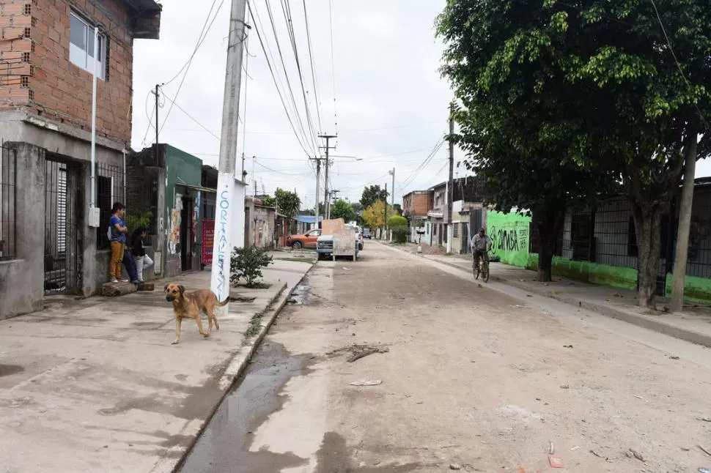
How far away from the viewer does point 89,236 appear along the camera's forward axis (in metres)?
9.61

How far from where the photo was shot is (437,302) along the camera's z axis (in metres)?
11.7

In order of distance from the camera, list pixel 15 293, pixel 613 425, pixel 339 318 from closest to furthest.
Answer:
pixel 613 425 → pixel 15 293 → pixel 339 318

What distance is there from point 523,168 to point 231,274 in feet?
28.6

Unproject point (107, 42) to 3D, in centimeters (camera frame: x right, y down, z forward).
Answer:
(-557, -435, 1120)

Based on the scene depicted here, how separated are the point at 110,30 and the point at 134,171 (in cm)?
330

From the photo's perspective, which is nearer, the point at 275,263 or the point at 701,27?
the point at 701,27

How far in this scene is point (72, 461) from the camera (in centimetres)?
330

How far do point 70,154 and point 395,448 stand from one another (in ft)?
27.7

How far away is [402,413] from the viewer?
4.54 metres

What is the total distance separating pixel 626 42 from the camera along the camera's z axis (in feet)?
32.0

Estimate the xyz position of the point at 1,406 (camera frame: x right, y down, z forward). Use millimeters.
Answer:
(-2850, 1370, 4012)

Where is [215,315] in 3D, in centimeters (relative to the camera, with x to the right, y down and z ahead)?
(-219, 124, 779)

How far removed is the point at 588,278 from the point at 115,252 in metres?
14.3

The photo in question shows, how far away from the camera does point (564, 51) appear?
32.1 ft

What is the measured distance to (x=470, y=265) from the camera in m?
24.3

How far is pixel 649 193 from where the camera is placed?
35.6 ft

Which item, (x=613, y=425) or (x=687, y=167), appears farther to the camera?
(x=687, y=167)

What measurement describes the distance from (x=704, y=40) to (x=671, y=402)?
686cm

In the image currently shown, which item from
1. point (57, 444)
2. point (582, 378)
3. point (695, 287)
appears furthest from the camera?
point (695, 287)

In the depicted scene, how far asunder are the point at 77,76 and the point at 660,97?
1088cm

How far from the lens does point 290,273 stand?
58.3 ft

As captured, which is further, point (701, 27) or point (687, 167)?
point (687, 167)
